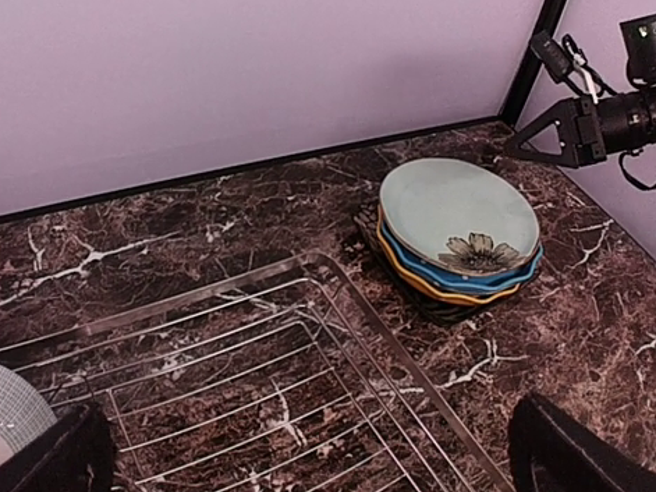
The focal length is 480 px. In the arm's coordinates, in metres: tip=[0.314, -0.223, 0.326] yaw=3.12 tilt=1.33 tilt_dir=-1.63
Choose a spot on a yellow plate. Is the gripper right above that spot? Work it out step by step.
Yellow plate: at (460, 300)
Where the gripper would land: below the image
Gap right in the image ~ 0.203 m
Gap up in the image ~ 0.252 m
Image right, in the arm's axes = (cos(yaw), sin(yaw)) = (cos(3.12), sin(3.12)) = (-1.000, 0.022)
Image up, in the arm's axes = (-sin(yaw), cos(yaw)) = (-0.022, -1.000)
Move = gap right * image right + gap up * image up = 0.203 * (-1.000, 0.022) + 0.252 * (-0.022, -1.000) = (-0.209, -0.248) m
New position = tip + move = (0.314, -0.223) + (-0.209, -0.248) = (0.105, -0.471) m
Length of the move = sqrt((-0.209)**2 + (-0.248)**2) = 0.324 m
Lined up (within 0.02 m)? 0.324 >= 0.02, so no
